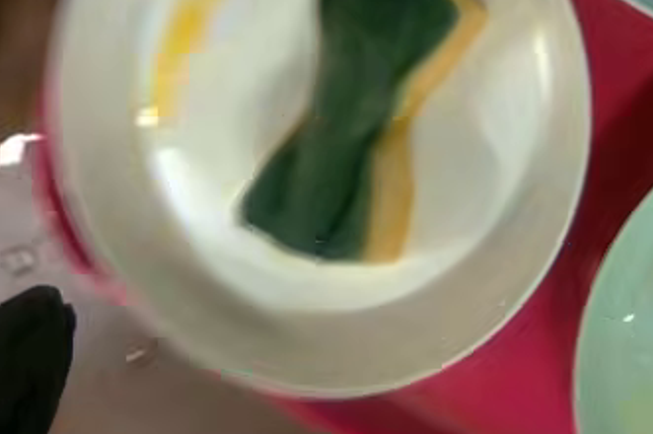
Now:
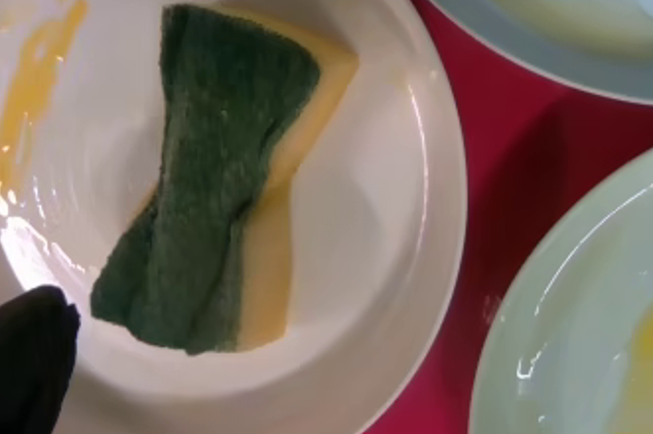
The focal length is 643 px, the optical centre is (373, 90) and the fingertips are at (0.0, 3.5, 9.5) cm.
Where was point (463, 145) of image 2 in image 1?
[589, 89]
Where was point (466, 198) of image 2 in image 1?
[589, 138]
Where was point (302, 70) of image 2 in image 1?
[442, 13]
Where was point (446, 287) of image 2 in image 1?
[563, 222]
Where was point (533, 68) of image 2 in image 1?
out of view
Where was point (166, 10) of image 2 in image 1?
out of view
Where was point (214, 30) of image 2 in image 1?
out of view
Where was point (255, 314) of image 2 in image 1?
[380, 233]
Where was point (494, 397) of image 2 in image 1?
[599, 331]
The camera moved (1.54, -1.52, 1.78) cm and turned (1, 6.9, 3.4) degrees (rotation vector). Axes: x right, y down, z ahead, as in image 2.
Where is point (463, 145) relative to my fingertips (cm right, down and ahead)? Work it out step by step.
In image 1: (589, 89)
Lens distortion: small
Without the rotation = (589, 89) rotated by (-1, -6.9, -3.4) degrees = (506, 90)
Parallax in y = 90 - 145 = -55 px
Pixels from centre = 90 - 90 = 0 px
Depth = (focal length * move down - pixels from centre * move ahead) / parallax = (643 * (-1.52) - 0 * 1.78) / (-55) = (-977.36 - 0) / (-55) = -977.36 / (-55) = 17.8 cm
Right of the camera = (x - centre x) * depth / focal length = (463 - 373) * 17.8 / 643 = 2.5 cm
Down from the camera = (y - centre y) * depth / focal length = (145 - 90) * 17.8 / 643 = 1.5 cm
Offset = (right, down, depth) - fingertips = (2.5, 1.5, 17.8) - (0.0, 3.5, 9.5) = (2.5, -2.0, 8.3) cm
If I closed now, would that point be between the fingertips? no
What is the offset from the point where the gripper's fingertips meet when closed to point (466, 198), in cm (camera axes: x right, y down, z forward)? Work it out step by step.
In image 1: (589, 138)
Lens distortion: small
Without the rotation = (589, 138) rotated by (-1, -6.9, -3.4) degrees = (509, 137)
Parallax in y = 137 - 198 = -61 px
Pixels from centre = 137 - 90 = 47 px
Depth = (focal length * move down - pixels from centre * move ahead) / parallax = (643 * (-1.52) - 47 * 1.78) / (-61) = (-977.36 - 83.66) / (-61) = -1061.02 / (-61) = 17.4 cm
Right of the camera = (x - centre x) * depth / focal length = (466 - 373) * 17.4 / 643 = 2.5 cm
Down from the camera = (y - centre y) * depth / focal length = (198 - 90) * 17.4 / 643 = 2.9 cm
Offset = (right, down, depth) - fingertips = (2.5, 2.9, 17.4) - (0.0, 3.5, 9.5) = (2.5, -0.6, 7.9) cm
If I closed now, would that point be between the fingertips? no
